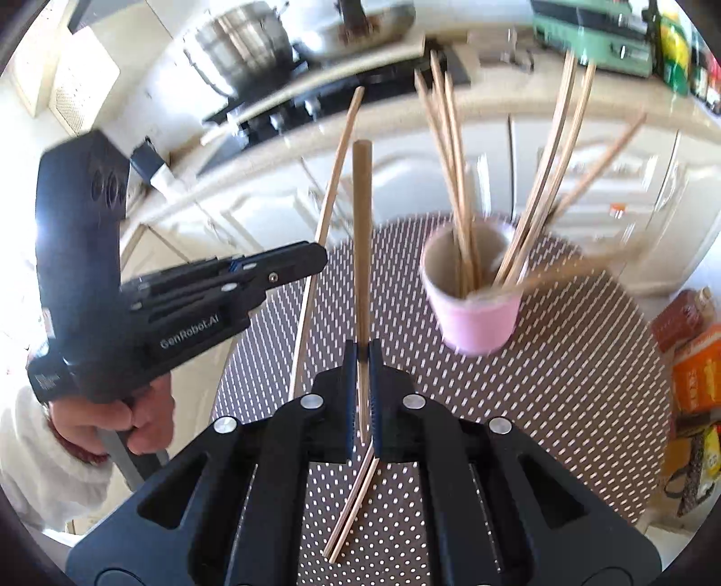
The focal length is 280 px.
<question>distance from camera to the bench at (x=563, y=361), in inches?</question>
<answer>Around 8.1 inches</answer>
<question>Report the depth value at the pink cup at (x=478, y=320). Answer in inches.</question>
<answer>Around 7.4 inches</answer>
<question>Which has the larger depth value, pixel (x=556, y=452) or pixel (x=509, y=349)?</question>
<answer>Pixel (x=509, y=349)</answer>
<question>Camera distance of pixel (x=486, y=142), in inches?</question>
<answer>Around 15.8 inches</answer>
